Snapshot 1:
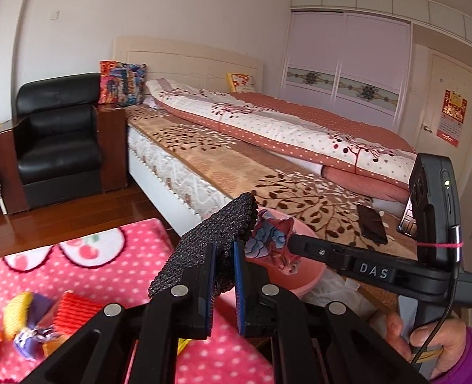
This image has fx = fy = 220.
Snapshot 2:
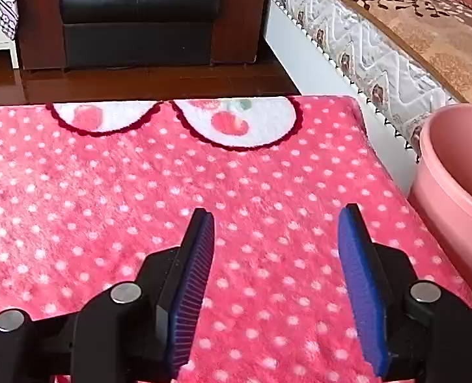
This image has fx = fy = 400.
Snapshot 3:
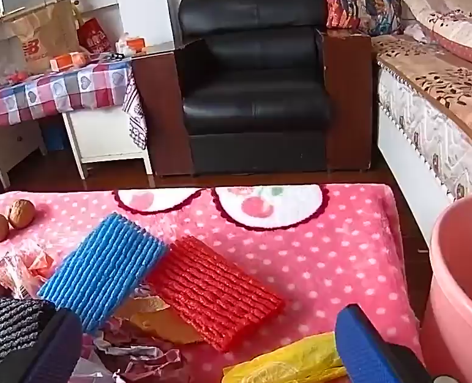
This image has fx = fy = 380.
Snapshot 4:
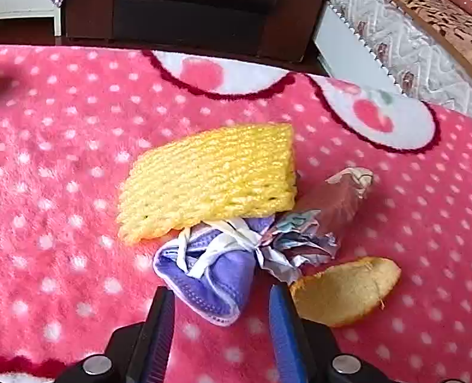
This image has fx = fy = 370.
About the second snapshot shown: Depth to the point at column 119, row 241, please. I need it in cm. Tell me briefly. 27.4 cm, roughly.
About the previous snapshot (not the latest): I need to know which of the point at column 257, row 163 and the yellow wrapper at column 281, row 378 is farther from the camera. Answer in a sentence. That's the point at column 257, row 163.
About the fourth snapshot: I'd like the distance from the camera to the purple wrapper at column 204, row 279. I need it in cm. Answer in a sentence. It's 14.0 cm away.
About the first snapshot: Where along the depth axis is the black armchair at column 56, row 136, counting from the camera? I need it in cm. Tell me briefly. 110.2 cm, roughly.
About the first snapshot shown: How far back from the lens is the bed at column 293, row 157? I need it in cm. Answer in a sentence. I'd say 74.8 cm.
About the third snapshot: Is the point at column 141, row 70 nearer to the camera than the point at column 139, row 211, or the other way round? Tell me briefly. Closer: the point at column 139, row 211
